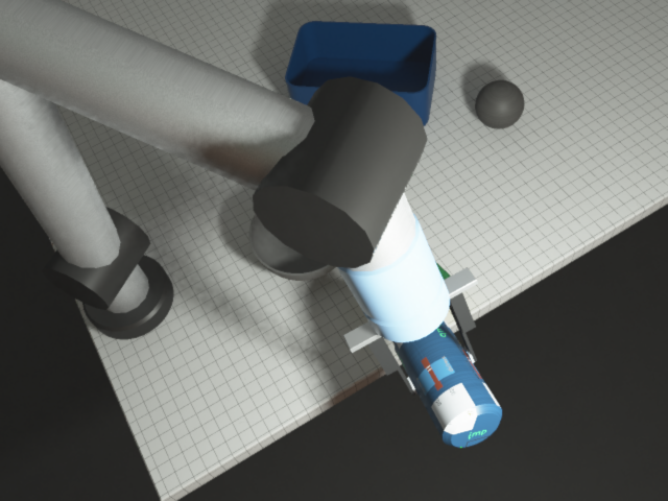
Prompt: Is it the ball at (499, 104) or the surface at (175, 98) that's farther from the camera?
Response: The ball at (499, 104).

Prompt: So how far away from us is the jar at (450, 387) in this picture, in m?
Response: Approx. 0.659 metres.

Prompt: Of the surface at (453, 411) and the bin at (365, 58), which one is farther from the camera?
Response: The bin at (365, 58).

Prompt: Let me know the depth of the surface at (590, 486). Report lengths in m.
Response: Approx. 1.518 metres.

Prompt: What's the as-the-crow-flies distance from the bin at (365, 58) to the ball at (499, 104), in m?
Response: Approx. 0.269 metres.

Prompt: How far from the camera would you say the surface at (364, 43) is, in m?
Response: Approx. 1.143 metres.

